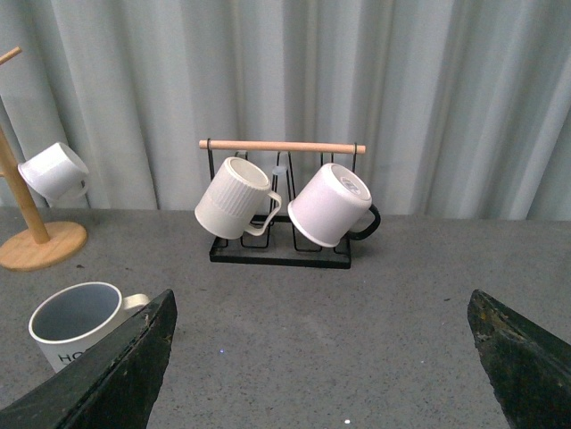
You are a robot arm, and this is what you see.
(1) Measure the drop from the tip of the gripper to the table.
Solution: The tips are 27.9 centimeters up.
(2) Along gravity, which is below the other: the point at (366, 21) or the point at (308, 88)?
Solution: The point at (308, 88) is lower.
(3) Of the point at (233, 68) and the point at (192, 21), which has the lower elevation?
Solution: It's the point at (233, 68).
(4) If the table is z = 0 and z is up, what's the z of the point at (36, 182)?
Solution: Its height is 13.1 centimeters.
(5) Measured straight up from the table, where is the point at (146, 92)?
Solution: It's 22.8 centimeters up.
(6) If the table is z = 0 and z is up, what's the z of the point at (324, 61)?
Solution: Its height is 27.6 centimeters.
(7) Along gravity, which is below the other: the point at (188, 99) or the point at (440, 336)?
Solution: It's the point at (440, 336).
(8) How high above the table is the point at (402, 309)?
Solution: It's 0.0 centimeters up.
